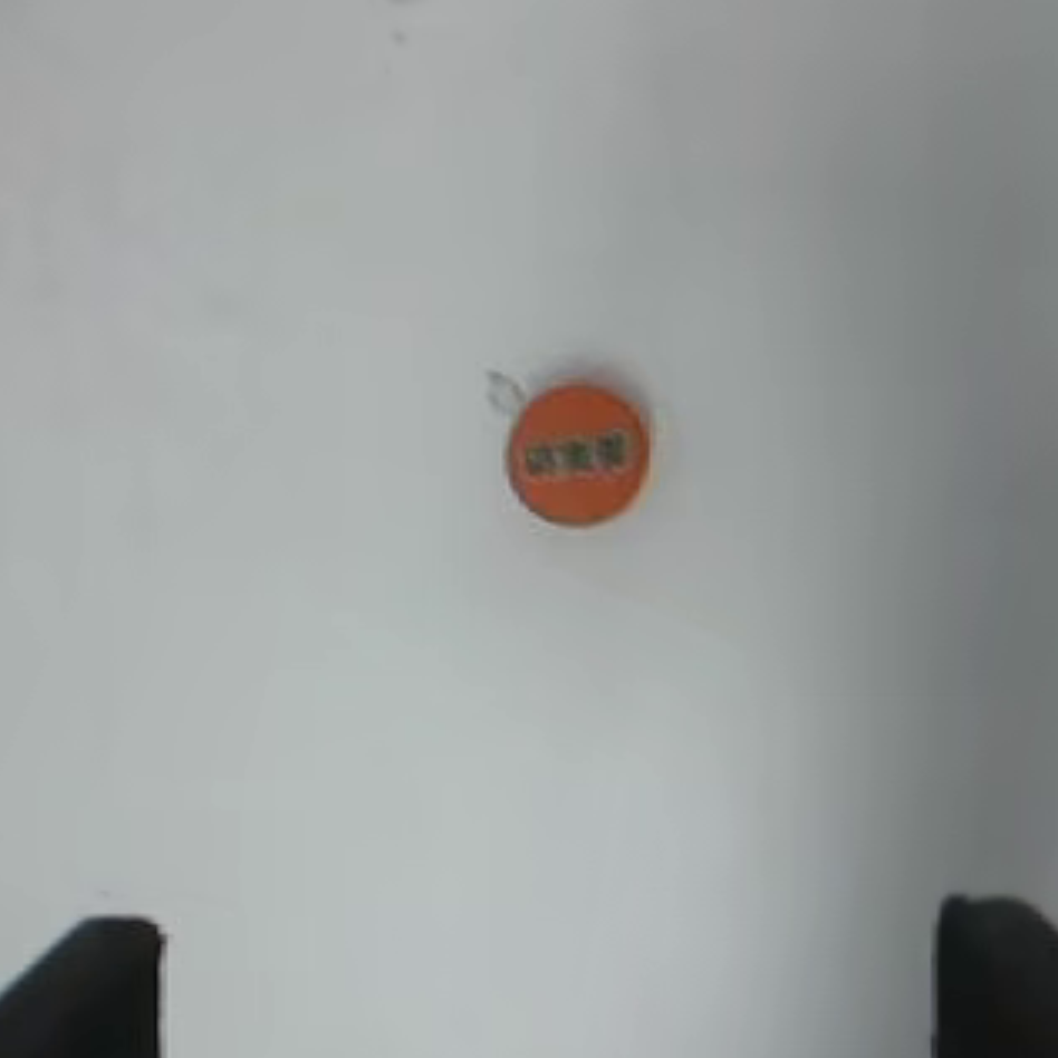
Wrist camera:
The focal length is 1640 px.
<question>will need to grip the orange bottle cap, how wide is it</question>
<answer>1.1 inches</answer>
